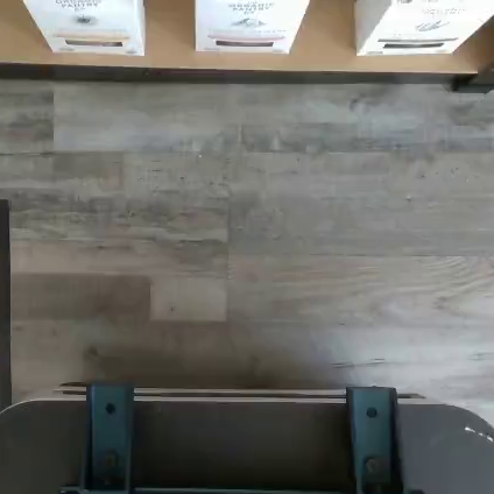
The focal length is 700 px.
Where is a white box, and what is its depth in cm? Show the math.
Pixel: (73, 26)
Opposite edges: (40, 27), (145, 27)
Span in the image = 145 - 40 = 105 px
Physical span: about 12.3 cm
Distance from the camera = focal length * physical span / span in the image = 700 * 12.3 / 105 = 82.0 cm
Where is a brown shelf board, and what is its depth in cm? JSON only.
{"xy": [4, 34], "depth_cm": 92.0}
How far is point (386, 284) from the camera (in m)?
0.975
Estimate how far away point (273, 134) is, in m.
0.981
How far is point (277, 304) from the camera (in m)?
0.980
